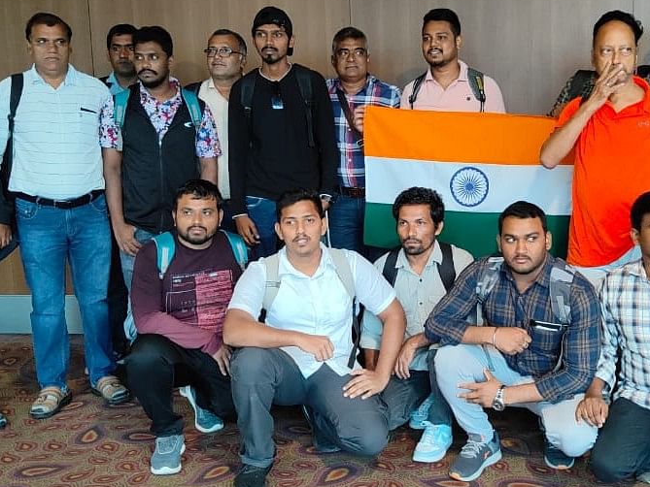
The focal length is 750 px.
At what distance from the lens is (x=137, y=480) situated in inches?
112

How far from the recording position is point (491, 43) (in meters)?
4.64

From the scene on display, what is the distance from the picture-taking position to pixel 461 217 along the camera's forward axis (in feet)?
12.0

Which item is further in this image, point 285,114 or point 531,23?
point 531,23

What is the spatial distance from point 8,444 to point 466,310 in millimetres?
1994

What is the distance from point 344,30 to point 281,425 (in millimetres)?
1884

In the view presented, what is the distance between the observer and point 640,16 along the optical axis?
14.6 ft

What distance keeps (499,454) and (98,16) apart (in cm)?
382

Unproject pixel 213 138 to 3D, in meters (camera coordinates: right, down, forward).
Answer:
(-0.53, -0.50, 3.63)

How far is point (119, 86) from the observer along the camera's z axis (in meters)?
4.19

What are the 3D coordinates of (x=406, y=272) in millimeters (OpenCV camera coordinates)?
(347, 122, 3194)

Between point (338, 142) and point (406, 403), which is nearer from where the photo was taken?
point (406, 403)

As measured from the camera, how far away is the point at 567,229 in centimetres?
354

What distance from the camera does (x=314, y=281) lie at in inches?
116

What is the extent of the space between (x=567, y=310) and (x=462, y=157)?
115 cm

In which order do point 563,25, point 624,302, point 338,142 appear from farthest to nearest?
point 563,25 > point 338,142 > point 624,302

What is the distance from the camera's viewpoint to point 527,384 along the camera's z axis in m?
2.71

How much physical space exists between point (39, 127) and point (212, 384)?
1.41 meters

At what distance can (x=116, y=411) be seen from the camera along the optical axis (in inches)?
140

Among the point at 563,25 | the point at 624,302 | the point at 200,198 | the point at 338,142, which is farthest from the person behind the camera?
the point at 563,25

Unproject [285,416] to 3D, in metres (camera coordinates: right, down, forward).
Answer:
(-0.18, 0.78, 3.41)

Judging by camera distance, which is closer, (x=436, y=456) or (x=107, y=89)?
(x=436, y=456)

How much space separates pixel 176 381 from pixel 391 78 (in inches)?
102
